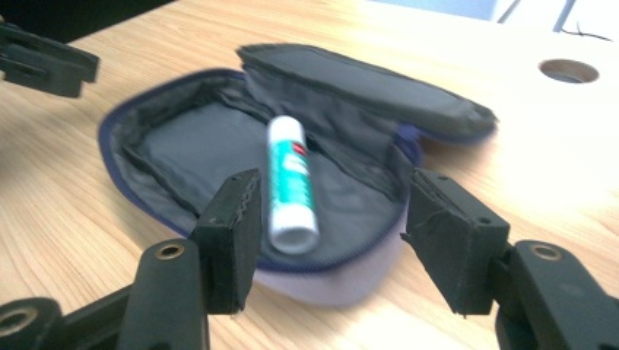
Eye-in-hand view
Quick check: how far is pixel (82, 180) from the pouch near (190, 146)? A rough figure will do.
about 9cm
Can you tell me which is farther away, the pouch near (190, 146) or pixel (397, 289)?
the pouch near (190, 146)
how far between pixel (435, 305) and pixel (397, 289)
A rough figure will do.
about 2cm
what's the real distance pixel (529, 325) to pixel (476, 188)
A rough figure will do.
about 17cm
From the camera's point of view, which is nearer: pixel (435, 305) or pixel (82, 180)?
pixel (435, 305)
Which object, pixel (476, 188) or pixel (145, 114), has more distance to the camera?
pixel (145, 114)
